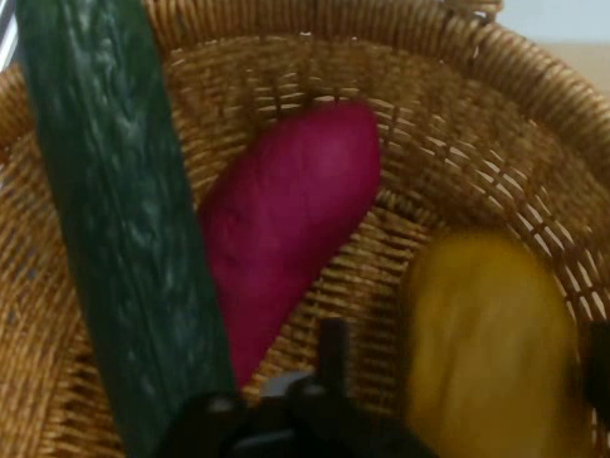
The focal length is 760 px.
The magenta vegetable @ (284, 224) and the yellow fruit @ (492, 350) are 8.4cm apart.
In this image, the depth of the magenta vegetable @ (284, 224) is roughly 25.5cm.
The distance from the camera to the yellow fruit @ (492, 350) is 20.5cm.
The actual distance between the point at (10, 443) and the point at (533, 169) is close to 20.6cm.
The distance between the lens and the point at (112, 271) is 22.4cm.
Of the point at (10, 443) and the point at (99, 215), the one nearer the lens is the point at (99, 215).
